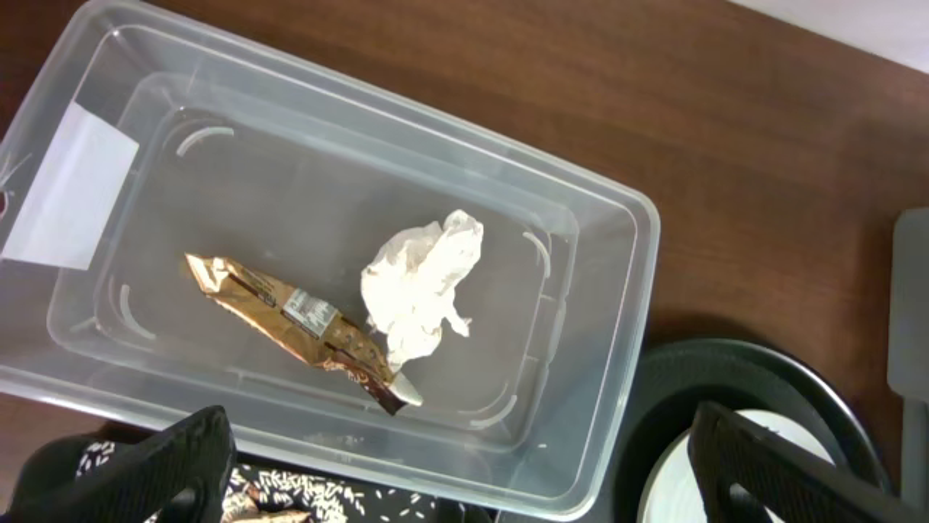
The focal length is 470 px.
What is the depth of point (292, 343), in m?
0.294
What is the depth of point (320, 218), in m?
0.332
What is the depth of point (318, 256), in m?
0.329
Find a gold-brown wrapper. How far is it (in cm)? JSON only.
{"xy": [298, 320], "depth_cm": 29.8}
